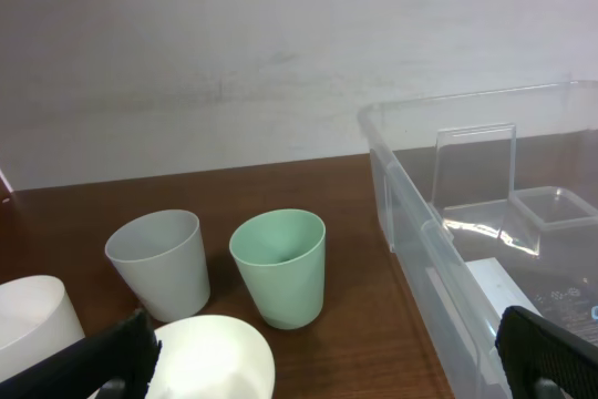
Is the white cup seen at (154, 276) further left than the gripper is?
Yep.

Distance and direction, both horizontal and vertical, from the gripper's aim to the white bowl seen at (215, 361) (centimetres)? Reply in plain English.
Needs 8.7 centimeters left and 15.6 centimeters down to point at the white bowl seen at (215, 361).

How far is the green cup seen at (277, 243) from the end of the gripper fingers (centimetres)? Reply in plain English.
About 24.6 centimeters.

How far in the gripper's pointing direction does the white cup seen at (154, 276) lie beyond the fingertips (centimetres)? Reply in plain English.
That'd be 16.2 centimeters.

Along the gripper's pointing direction, how far is the fingertip plane from the white bowl seen at (215, 361) (centimetres)? Reply in plain English.
11.8 centimeters.

